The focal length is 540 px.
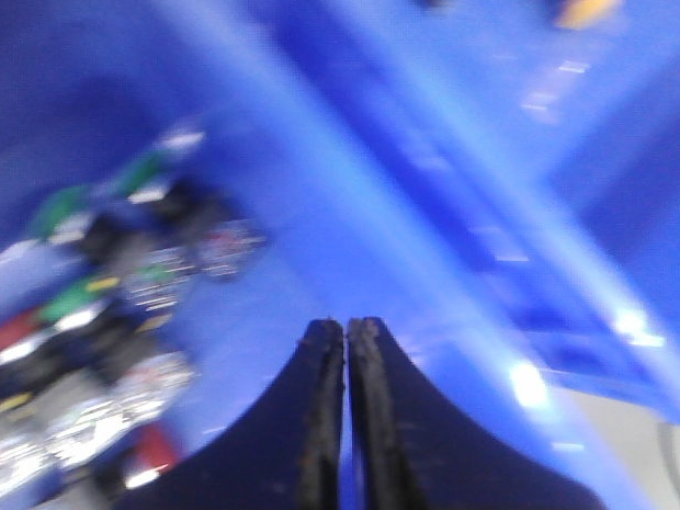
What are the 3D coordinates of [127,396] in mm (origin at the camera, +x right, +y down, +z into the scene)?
(-102, 68, 265)

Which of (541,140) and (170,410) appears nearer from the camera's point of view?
(170,410)

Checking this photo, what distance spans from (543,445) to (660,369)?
5.4cm

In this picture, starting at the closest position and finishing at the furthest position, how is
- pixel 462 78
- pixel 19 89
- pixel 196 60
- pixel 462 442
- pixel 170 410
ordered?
pixel 462 442, pixel 196 60, pixel 19 89, pixel 170 410, pixel 462 78

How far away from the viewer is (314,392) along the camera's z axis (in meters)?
0.083

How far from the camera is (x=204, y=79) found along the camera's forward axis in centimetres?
20.0

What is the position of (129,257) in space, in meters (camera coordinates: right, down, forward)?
(-0.103, 0.001, 0.266)

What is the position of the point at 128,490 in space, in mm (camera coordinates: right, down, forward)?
(-101, 113, 268)

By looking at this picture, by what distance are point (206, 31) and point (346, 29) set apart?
0.183ft

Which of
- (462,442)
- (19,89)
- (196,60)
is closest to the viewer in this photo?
(462,442)

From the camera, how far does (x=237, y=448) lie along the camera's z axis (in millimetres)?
68

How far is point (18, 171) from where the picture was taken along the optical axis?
280 millimetres

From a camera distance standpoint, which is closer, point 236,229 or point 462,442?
point 462,442

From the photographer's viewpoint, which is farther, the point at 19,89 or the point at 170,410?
the point at 170,410

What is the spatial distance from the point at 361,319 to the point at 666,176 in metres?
0.413

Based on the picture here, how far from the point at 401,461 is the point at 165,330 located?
0.262 metres

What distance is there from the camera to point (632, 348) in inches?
8.10

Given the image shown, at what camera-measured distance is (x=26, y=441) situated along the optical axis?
0.252 meters

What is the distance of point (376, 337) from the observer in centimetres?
10.3

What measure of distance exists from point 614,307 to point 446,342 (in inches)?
2.53

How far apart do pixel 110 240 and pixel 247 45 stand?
0.136 metres

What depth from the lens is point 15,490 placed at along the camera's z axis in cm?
25.3

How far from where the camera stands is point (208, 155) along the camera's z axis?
27.2 cm
